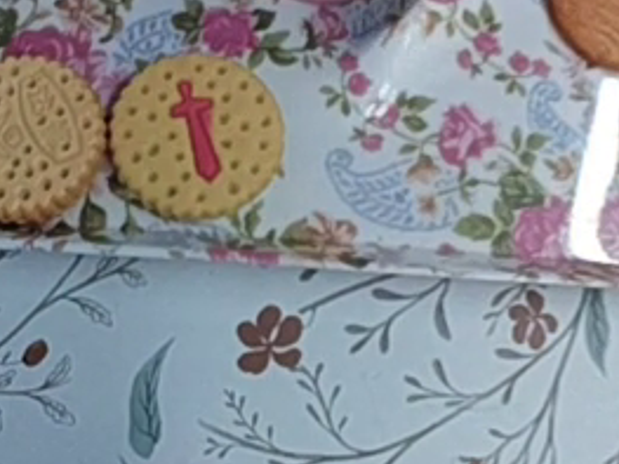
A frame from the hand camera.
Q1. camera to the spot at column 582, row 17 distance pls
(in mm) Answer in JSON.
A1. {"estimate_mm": 248}

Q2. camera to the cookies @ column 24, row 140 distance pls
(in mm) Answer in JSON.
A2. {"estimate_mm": 207}

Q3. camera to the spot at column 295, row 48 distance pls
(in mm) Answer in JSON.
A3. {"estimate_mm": 235}

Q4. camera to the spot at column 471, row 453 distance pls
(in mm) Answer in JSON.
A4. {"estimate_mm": 217}

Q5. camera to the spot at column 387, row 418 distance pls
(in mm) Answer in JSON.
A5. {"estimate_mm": 216}

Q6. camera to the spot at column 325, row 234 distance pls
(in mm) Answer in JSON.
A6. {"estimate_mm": 224}

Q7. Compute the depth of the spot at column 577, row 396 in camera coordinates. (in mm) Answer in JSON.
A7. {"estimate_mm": 226}

